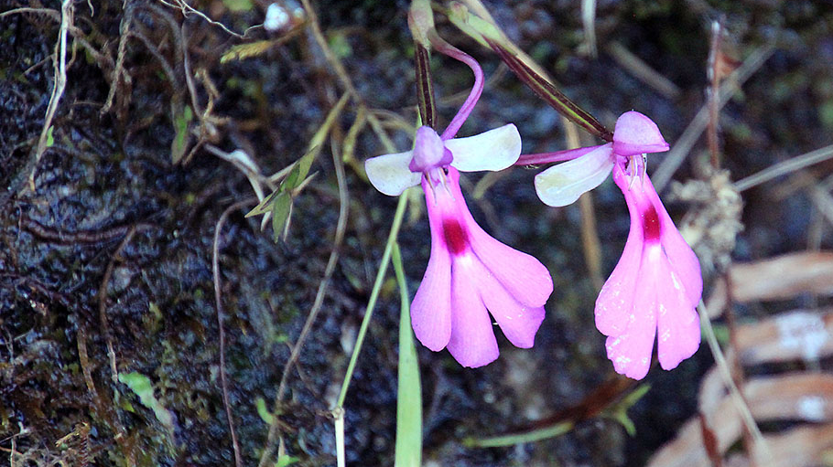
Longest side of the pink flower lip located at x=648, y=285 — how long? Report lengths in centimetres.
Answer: 2.4
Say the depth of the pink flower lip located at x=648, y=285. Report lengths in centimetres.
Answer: 12.3
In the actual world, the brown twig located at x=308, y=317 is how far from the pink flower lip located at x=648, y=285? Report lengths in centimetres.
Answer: 4.2
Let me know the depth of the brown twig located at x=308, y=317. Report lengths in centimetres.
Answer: 13.4
